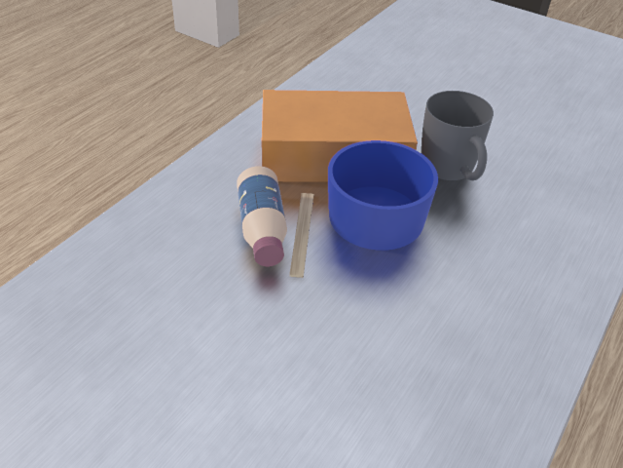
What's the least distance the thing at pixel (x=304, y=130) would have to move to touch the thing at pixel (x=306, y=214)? about 1 in
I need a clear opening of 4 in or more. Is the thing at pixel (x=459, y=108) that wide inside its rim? nope
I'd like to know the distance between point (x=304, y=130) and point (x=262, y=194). about 4 in
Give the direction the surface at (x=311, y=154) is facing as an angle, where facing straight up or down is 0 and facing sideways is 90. about 90 deg
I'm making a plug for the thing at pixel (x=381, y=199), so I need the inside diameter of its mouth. about 4 in
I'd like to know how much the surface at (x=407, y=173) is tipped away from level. about 86 deg
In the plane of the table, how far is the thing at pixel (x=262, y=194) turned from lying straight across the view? about 81 deg
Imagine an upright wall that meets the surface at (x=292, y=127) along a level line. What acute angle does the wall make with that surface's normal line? about 0 deg
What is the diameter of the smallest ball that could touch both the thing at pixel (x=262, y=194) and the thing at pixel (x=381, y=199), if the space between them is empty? about 2 in
